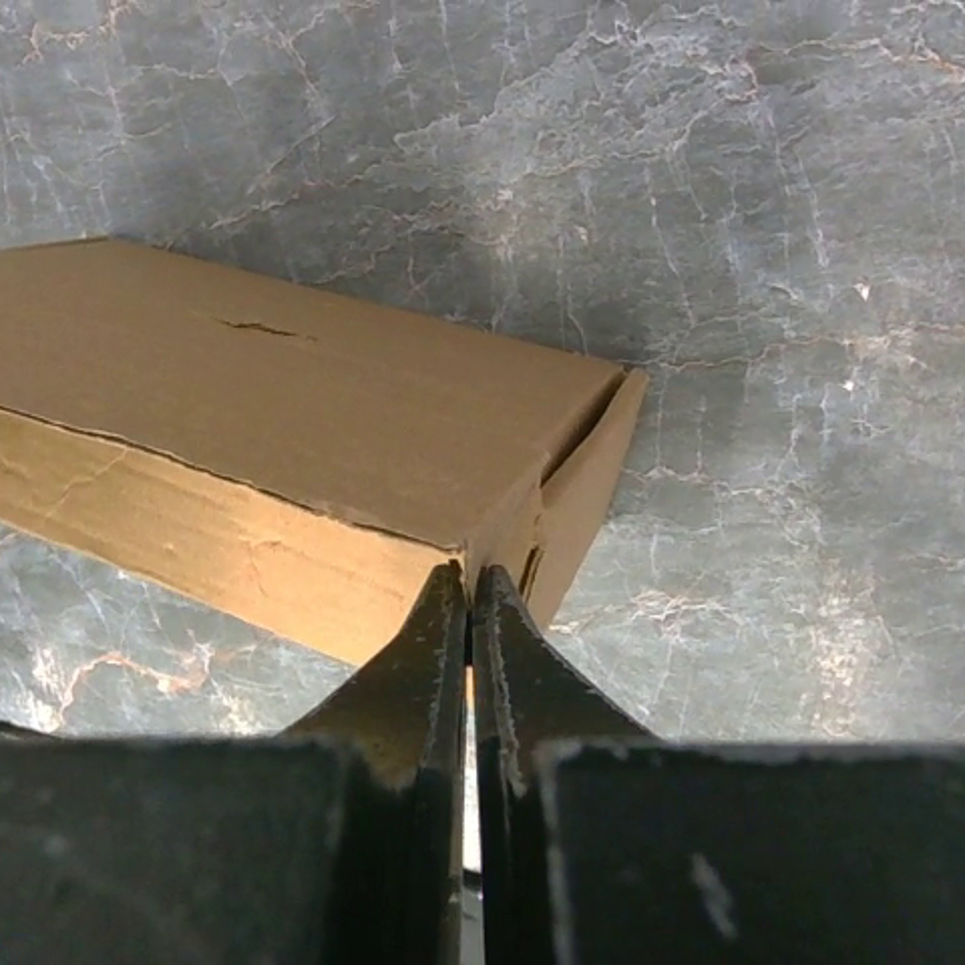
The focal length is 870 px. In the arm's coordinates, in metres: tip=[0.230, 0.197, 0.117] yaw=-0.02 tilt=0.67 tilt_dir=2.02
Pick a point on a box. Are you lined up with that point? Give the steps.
Box: pixel (280, 441)
Going straight down, the gripper lands at: (526, 523)
Gap right in the picture ≈ -0.040 m
Gap up in the picture ≈ 0.020 m
Picture right, in the arm's axes = (cos(yaw), sin(yaw)) = (cos(-0.02), sin(-0.02)) = (1.000, -0.020)
Picture up, in the arm's axes = (-sin(yaw), cos(yaw)) = (0.020, 1.000)
Move = gap right × picture right + gap up × picture up = -0.040 × (1.000, -0.020) + 0.020 × (0.020, 1.000) = (-0.040, 0.021) m
Target = tip + move = (0.230, 0.197) + (-0.040, 0.021) = (0.190, 0.218) m
Distance to move = √((-0.040)² + 0.021²) = 0.045 m
Lined up (within 0.02 m)? 0.045 ≥ 0.02, so no
